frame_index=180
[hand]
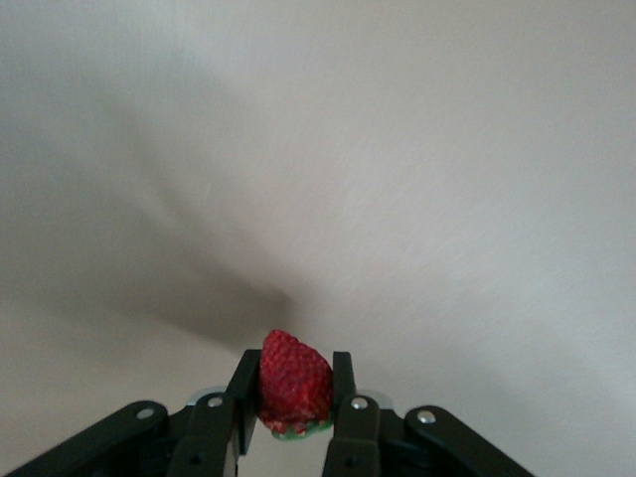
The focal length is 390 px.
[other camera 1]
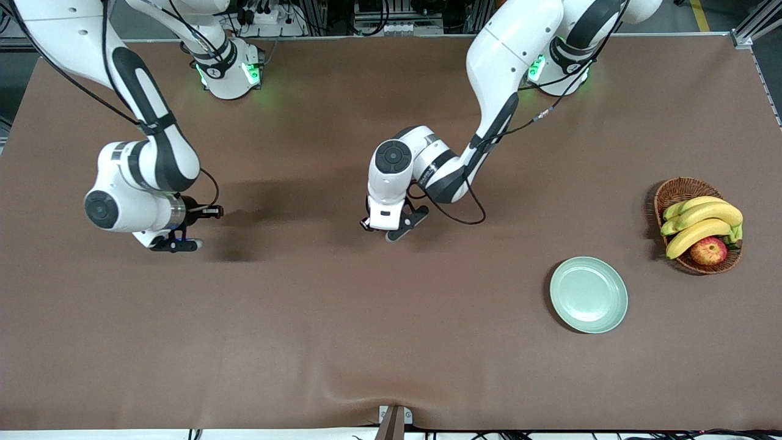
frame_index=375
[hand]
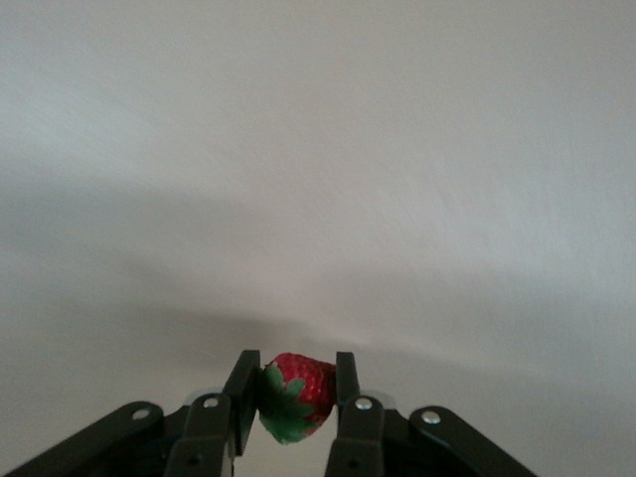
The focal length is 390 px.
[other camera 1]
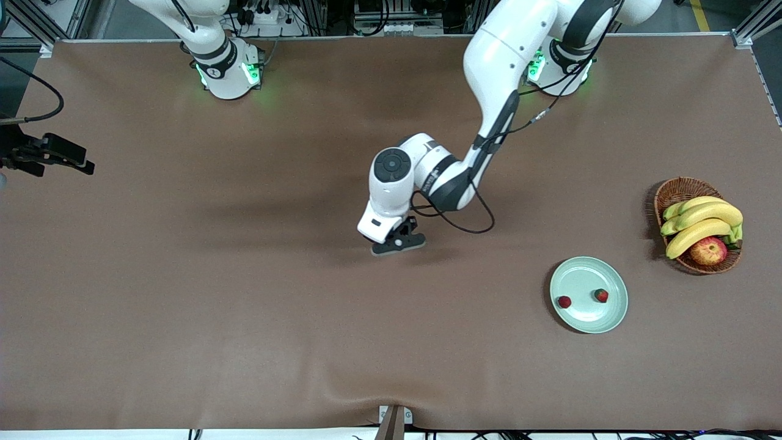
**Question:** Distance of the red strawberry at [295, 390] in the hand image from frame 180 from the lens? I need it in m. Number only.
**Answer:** 0.129

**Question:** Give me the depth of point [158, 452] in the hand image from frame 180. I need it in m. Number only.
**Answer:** 0.106

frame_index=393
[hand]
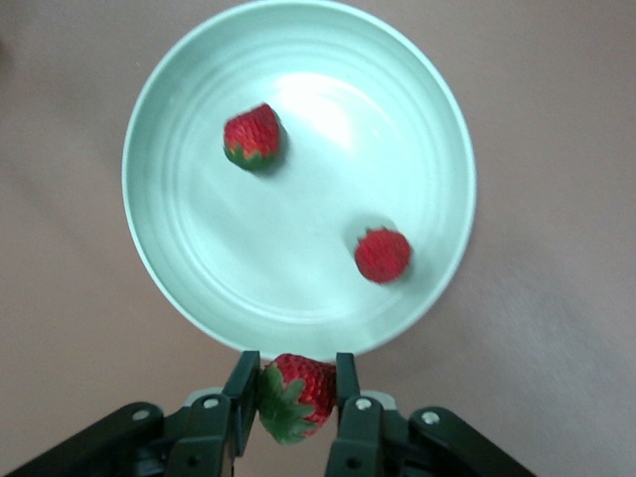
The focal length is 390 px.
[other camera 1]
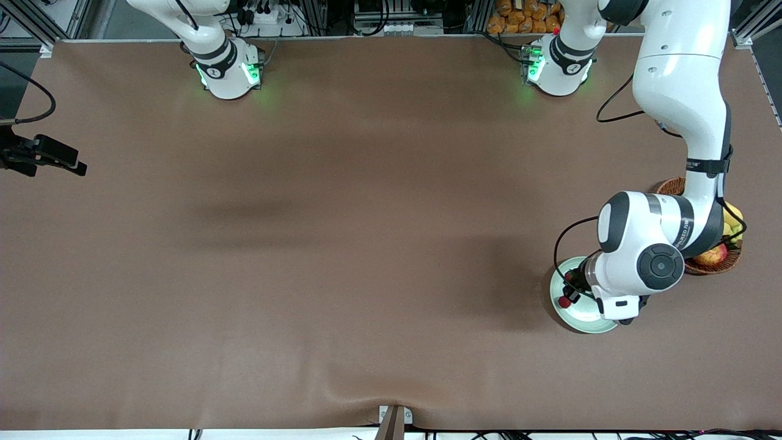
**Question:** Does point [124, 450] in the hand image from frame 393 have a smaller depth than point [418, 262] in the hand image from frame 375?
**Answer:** yes

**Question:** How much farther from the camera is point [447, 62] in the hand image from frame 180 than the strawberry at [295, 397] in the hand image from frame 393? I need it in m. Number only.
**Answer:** 0.029

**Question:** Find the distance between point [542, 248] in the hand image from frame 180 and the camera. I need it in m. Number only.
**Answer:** 0.190

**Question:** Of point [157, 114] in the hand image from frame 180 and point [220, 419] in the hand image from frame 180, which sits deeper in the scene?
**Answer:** point [157, 114] in the hand image from frame 180

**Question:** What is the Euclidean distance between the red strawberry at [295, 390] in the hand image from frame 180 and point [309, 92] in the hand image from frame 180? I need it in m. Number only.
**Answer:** 0.119

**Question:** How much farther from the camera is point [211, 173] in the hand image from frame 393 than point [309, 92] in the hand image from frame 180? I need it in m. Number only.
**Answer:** 0.075

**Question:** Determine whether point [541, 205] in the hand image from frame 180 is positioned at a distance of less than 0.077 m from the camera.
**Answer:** no

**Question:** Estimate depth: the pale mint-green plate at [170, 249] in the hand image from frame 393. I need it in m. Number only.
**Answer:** 0.245

